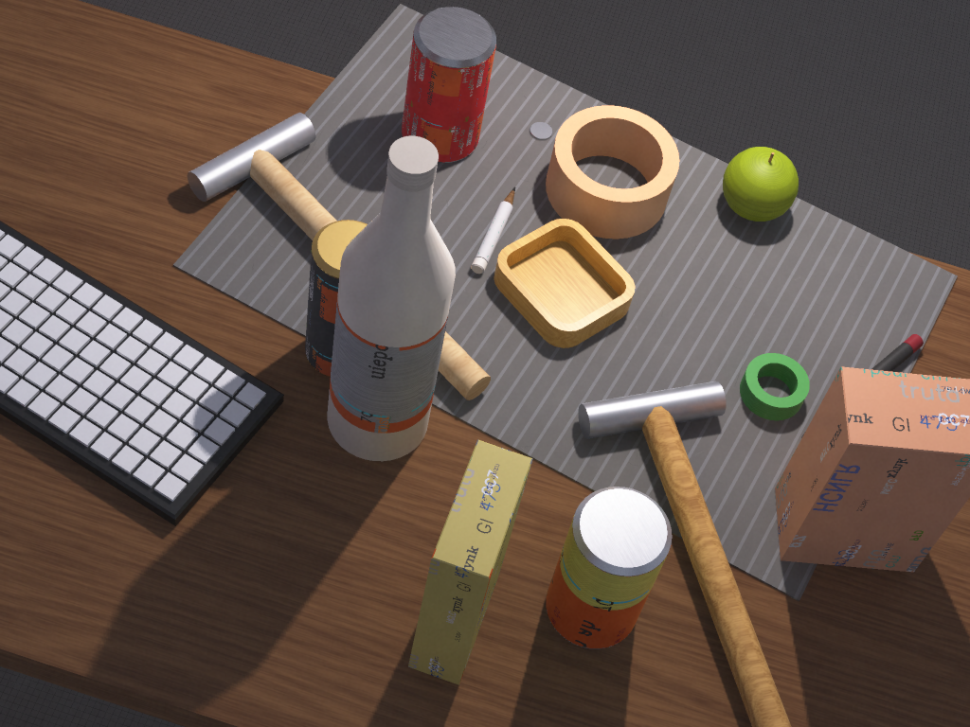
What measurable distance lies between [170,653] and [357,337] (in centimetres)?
25.0

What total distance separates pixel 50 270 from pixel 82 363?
8.9 centimetres

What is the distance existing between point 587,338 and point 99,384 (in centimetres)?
37.7

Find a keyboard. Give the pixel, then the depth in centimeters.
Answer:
(118, 382), 123.3 centimeters

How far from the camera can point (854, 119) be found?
267.5cm

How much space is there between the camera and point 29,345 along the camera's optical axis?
4.061 ft

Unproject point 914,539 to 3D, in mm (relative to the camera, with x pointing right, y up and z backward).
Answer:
(307, -126, -1199)

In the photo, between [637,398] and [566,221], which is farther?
[566,221]

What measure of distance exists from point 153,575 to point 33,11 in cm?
55.3

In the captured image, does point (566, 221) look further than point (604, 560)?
Yes

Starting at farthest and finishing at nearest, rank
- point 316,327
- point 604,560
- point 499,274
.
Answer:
point 499,274
point 316,327
point 604,560

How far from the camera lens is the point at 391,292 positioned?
1075 millimetres

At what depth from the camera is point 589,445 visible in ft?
4.16

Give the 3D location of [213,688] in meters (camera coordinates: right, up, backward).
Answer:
(-0.182, -0.218, -1.126)

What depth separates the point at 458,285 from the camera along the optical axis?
1.34 meters

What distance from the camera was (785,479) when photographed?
1.24m

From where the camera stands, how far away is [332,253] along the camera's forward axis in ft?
3.84

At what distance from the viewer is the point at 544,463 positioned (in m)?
1.25
